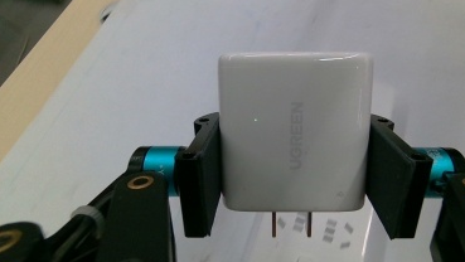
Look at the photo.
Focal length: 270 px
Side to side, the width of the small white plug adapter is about 0.048 meters.
